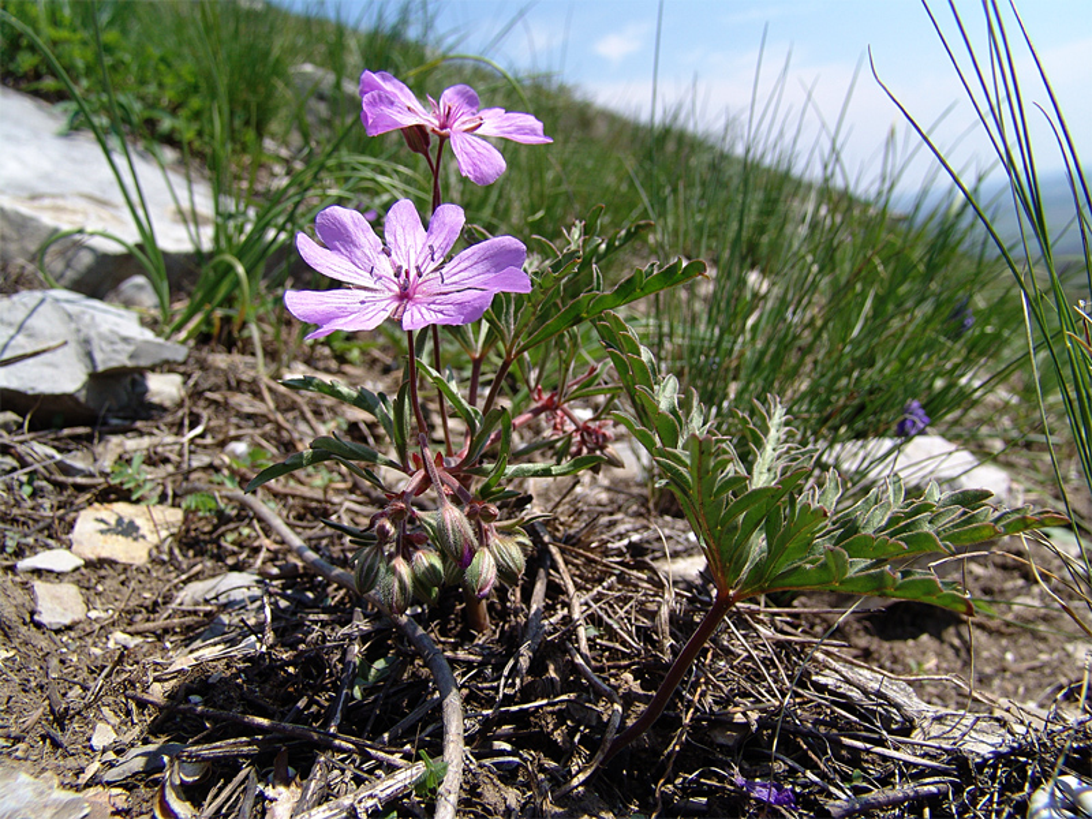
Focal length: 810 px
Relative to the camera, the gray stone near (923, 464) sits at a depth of 0.18 m.
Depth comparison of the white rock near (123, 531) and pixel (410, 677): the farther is the white rock near (123, 531).
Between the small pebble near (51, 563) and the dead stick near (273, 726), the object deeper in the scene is the small pebble.
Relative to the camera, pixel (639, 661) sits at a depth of 0.12 m.
